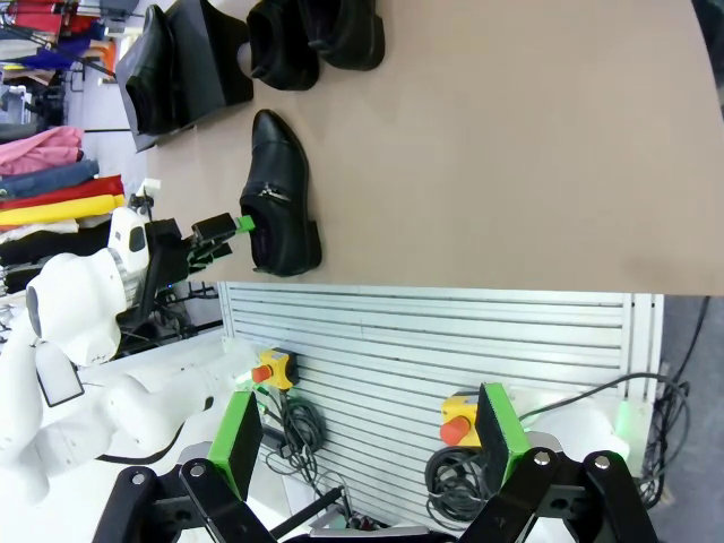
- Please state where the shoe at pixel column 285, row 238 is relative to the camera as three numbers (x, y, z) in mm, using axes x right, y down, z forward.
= [-110, -60, 581]
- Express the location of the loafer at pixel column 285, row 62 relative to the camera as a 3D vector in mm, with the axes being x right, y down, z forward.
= [-106, -299, 506]
